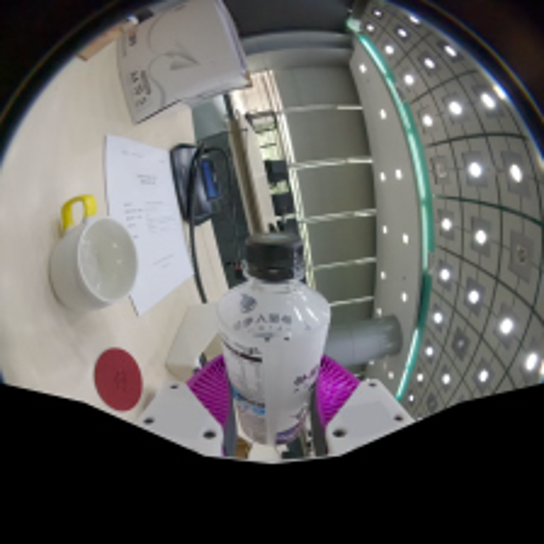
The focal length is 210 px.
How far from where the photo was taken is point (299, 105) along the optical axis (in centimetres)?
362.5

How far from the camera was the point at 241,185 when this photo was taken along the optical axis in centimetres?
149.7

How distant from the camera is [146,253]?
1.015 feet

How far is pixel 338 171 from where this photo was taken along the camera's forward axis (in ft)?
14.405

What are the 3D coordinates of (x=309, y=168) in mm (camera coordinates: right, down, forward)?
(833, -2342, 4429)

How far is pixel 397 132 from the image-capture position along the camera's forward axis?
2550 mm

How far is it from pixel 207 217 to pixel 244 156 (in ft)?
3.759

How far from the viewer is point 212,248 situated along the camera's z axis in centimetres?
59.6

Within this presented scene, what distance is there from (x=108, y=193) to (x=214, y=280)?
0.398 m

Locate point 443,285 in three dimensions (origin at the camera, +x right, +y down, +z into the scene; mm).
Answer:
(2485, 212, 2338)

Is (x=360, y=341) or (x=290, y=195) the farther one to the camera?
(x=290, y=195)

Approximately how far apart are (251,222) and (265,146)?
139.46 inches

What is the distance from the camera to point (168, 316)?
34.9 centimetres

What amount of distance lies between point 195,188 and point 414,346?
4.519 metres

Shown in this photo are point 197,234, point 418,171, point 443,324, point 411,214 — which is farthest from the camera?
point 411,214

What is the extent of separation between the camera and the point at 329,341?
4.281 meters

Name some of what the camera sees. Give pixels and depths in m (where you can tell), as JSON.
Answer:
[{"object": "perforated panel", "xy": [462, 171]}, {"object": "pale wall", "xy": [304, 171], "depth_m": 4.468}]

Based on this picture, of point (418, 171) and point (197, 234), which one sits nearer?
point (197, 234)
